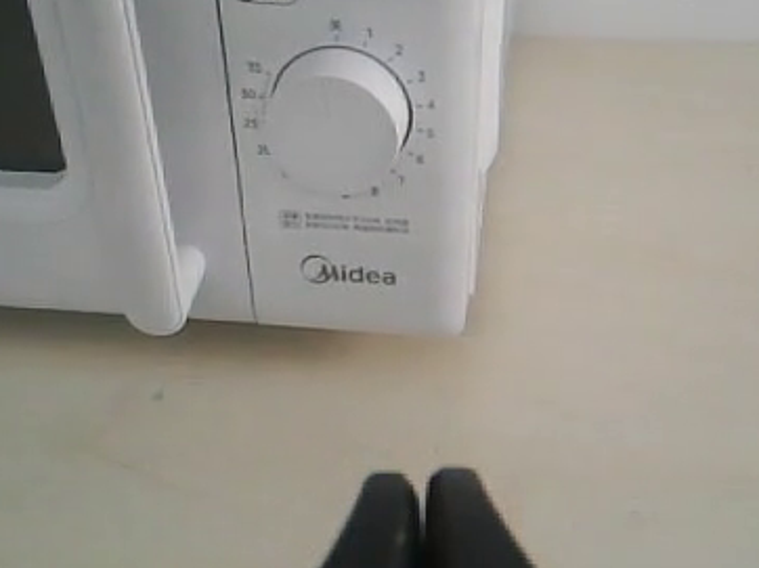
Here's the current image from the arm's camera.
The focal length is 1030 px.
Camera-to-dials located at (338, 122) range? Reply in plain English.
The dials located at (338, 122) lie at roughly 31.9 centimetres from the camera.
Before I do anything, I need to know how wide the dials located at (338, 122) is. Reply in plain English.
A gripper closing on the dials located at (338, 122) needs an opening of about 4.3 centimetres.
